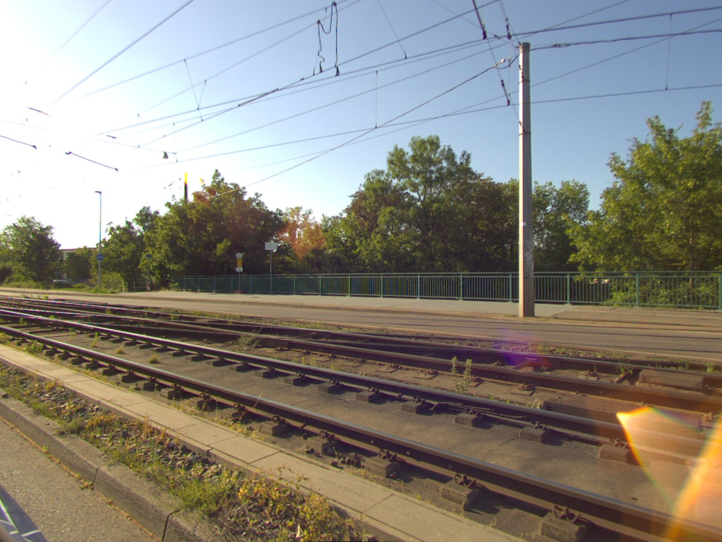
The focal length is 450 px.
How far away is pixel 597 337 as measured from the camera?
9.38m

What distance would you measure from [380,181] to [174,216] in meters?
20.7

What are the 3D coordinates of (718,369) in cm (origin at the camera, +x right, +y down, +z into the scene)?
(499, 133, 640)

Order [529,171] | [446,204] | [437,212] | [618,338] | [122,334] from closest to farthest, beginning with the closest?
[618,338] < [122,334] < [529,171] < [446,204] < [437,212]

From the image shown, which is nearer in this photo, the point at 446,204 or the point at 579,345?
the point at 579,345

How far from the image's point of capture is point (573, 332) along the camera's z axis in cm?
1006

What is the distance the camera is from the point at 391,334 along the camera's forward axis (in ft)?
32.1

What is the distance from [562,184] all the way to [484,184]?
23.9 meters

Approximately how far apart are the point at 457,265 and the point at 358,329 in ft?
97.8

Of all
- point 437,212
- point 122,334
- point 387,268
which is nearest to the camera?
point 122,334

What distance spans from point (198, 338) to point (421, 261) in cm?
3099

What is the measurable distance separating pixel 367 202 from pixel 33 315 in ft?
102

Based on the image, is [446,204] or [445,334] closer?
[445,334]

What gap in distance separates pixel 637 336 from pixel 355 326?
6.17 meters

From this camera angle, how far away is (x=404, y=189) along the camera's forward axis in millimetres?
41665

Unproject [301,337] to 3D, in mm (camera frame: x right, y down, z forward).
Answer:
(-1336, 1448, 10089)

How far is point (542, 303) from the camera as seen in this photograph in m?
40.5

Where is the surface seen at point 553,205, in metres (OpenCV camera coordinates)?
(26.90, -8.96, 63.62)

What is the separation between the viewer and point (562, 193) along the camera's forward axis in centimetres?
6107

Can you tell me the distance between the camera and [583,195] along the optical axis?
6230 centimetres

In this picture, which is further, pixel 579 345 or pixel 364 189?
pixel 364 189

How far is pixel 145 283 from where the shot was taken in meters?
45.1

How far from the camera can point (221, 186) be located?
43.1m
